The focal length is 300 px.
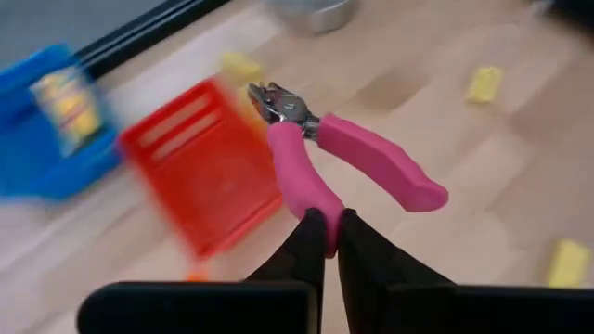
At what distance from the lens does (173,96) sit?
0.373 meters

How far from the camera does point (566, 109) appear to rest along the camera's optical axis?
13.62 inches

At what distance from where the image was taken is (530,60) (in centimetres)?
37.8

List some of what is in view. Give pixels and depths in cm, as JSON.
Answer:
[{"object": "pliers", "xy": [375, 160], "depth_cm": 14.1}]

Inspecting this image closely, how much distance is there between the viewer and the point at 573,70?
14.54 inches

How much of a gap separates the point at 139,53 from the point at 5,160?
0.197 m

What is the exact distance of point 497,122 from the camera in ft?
1.123

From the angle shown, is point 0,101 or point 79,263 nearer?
point 79,263

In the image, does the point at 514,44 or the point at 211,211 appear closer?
the point at 211,211

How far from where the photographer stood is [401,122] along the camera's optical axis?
1.136 feet

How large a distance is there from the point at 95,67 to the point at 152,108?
10.3 centimetres

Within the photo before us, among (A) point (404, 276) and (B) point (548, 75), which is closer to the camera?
(A) point (404, 276)

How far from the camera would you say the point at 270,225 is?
30.2cm

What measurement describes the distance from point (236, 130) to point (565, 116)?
0.380 m

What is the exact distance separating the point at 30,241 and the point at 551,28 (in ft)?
2.207

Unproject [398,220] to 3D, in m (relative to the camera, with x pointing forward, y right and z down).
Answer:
(0.300, 0.099, 0.050)

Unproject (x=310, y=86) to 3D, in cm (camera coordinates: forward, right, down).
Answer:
(37.2, 1.3, -10.3)

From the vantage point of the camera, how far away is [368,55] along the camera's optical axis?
391 millimetres
